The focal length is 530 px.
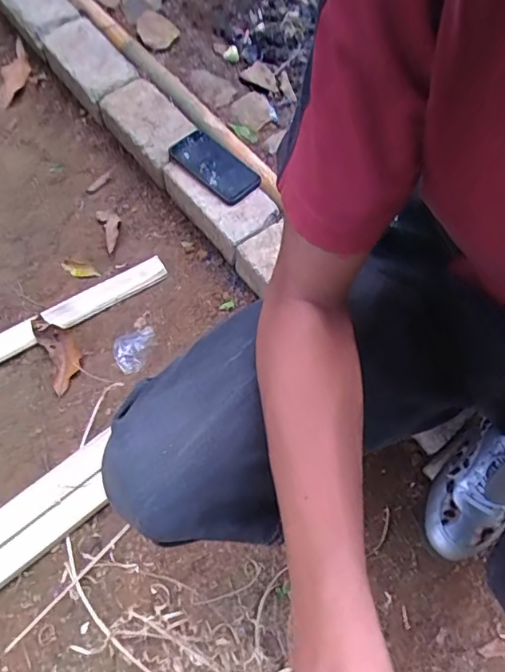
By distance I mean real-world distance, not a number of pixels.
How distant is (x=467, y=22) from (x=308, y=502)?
23.7cm

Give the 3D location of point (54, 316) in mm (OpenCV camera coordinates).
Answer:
(-315, -31, 839)

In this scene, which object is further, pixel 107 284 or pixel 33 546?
pixel 107 284

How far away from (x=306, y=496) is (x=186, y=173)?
741 millimetres

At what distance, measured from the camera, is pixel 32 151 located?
3.324 ft

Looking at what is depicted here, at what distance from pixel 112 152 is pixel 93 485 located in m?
0.63

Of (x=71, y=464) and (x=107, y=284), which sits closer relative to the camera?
(x=71, y=464)

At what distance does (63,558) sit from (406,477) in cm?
47.3

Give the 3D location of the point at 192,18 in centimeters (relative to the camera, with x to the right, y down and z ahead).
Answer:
(-14.1, -74.0, 122.7)

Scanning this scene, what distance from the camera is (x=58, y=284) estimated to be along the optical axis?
0.91 meters

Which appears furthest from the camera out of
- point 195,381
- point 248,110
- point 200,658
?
point 248,110

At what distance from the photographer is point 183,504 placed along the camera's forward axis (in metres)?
0.35

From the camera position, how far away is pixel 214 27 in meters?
1.26

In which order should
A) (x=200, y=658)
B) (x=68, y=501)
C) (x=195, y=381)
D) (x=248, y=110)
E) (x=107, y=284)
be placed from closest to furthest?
(x=195, y=381) < (x=200, y=658) < (x=68, y=501) < (x=107, y=284) < (x=248, y=110)

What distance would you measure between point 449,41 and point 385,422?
31.9 cm

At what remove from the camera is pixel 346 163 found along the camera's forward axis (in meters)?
0.28

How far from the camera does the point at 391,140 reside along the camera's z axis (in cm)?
26.7

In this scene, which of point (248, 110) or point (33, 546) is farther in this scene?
point (248, 110)

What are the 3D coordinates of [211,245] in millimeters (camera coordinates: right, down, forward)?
(-72, -159, 921)

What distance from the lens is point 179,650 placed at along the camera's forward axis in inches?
25.08

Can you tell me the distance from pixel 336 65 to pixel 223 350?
225 millimetres

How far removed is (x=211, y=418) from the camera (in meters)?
0.37

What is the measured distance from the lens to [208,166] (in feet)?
2.98
